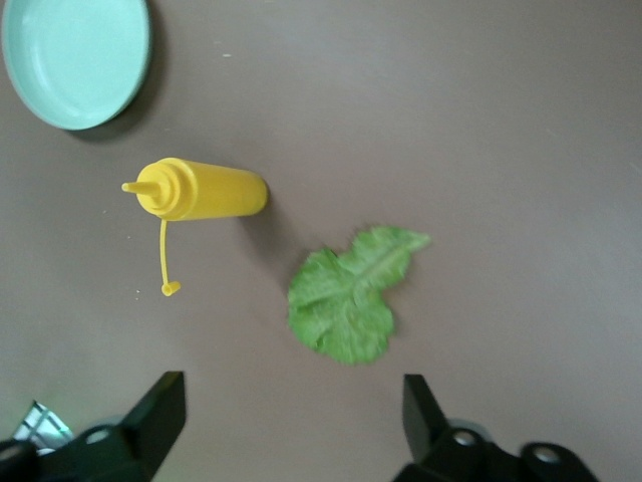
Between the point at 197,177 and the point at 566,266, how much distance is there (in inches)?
12.78

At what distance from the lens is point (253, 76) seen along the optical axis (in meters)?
0.40

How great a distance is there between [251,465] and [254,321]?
0.586 ft

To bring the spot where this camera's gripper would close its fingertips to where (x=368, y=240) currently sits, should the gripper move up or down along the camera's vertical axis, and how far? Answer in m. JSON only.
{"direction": "up", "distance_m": 0.062}

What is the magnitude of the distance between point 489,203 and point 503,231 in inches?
1.14

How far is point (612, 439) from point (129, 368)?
0.53m

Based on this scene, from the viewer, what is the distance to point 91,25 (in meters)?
0.44

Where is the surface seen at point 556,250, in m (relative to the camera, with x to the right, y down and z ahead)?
(0.208, 0.007, 0.345)

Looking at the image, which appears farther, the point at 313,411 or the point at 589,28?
the point at 313,411

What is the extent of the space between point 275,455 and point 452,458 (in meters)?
0.41

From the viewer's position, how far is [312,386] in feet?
1.40

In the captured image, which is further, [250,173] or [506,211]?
[250,173]

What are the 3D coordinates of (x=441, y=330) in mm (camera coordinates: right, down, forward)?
(116, 87, 381)

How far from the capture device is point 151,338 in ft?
1.57

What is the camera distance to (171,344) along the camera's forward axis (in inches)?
18.56

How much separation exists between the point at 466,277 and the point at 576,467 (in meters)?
0.29

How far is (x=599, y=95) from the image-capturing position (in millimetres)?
323

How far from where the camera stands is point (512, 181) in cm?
34.9

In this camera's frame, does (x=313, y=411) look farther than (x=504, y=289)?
Yes

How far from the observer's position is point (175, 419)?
141 millimetres

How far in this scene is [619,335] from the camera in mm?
339

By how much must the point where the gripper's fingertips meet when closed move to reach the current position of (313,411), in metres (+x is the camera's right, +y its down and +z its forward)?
(0.000, 0.127, 0.265)

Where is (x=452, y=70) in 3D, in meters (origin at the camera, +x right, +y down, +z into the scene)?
(0.118, -0.156, 0.352)

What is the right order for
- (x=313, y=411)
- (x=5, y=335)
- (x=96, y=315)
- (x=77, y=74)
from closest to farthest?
1. (x=313, y=411)
2. (x=77, y=74)
3. (x=96, y=315)
4. (x=5, y=335)

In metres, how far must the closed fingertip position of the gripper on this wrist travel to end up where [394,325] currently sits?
0.24

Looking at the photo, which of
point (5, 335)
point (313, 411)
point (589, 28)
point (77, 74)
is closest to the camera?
point (589, 28)

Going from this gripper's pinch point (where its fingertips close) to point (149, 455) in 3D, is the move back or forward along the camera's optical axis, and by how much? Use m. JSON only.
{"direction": "back", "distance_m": 0.044}
